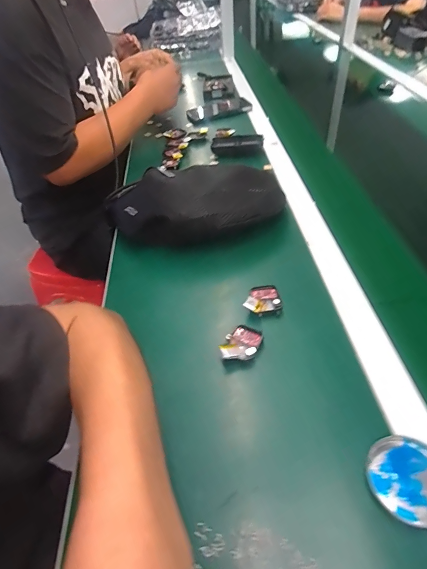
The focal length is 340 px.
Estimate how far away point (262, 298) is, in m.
0.416
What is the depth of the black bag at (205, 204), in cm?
50.7
